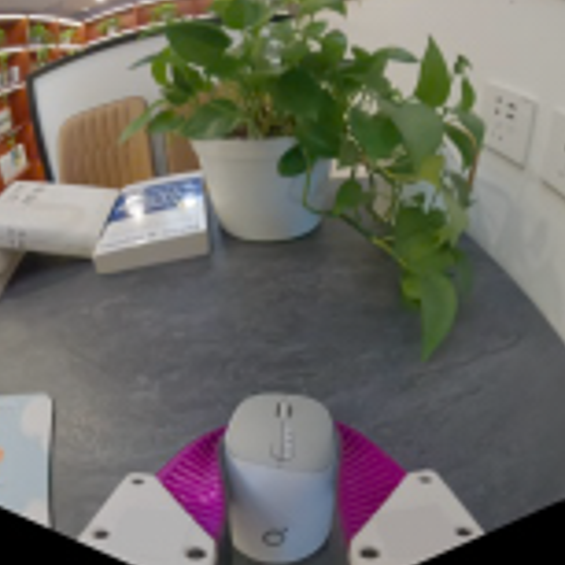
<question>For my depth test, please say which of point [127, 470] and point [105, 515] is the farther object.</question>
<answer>Point [127, 470]</answer>
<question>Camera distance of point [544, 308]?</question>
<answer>0.278 m</answer>
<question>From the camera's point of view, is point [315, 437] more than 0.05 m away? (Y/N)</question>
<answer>Y</answer>
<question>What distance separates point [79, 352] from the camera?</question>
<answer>0.253 m</answer>
